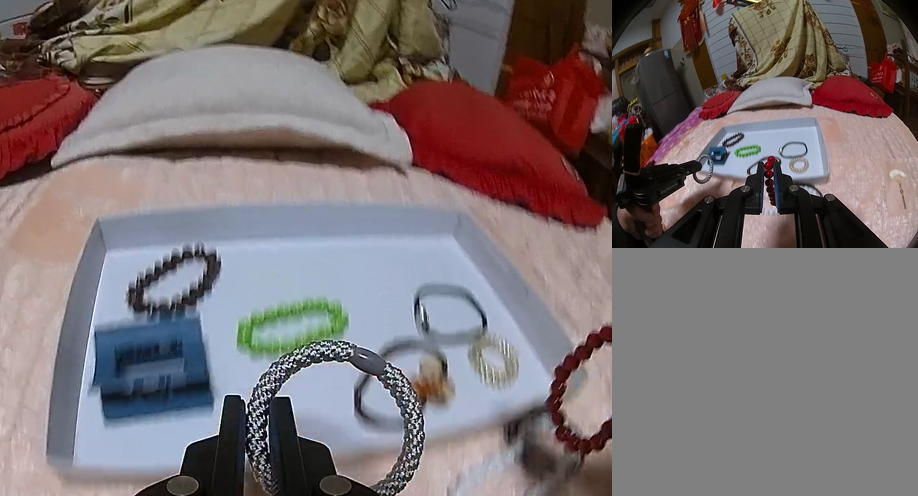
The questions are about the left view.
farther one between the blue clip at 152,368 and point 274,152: Point 274,152
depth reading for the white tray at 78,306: 20.0 centimeters
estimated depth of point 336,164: 43.4 centimeters
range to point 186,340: 18.5 centimeters
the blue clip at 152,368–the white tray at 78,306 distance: 6.8 centimeters
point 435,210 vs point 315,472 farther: Point 435,210
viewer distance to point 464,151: 46.2 centimeters
